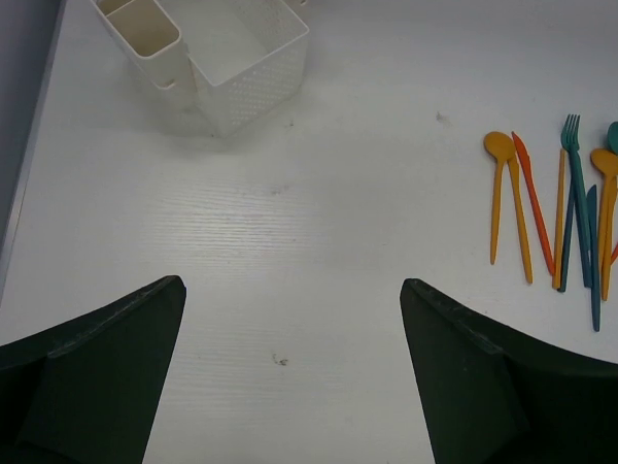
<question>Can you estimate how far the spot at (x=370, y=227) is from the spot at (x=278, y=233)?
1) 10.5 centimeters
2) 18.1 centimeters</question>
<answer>1) 10.5 centimeters</answer>
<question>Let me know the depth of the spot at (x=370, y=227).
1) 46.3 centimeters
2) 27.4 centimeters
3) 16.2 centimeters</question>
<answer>1) 46.3 centimeters</answer>
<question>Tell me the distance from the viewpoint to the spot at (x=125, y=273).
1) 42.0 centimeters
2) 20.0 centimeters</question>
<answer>1) 42.0 centimeters</answer>
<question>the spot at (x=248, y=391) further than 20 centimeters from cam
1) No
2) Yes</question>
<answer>2) Yes</answer>
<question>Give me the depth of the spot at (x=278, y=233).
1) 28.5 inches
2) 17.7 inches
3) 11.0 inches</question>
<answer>2) 17.7 inches</answer>
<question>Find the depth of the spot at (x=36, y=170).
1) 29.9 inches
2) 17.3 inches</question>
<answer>2) 17.3 inches</answer>
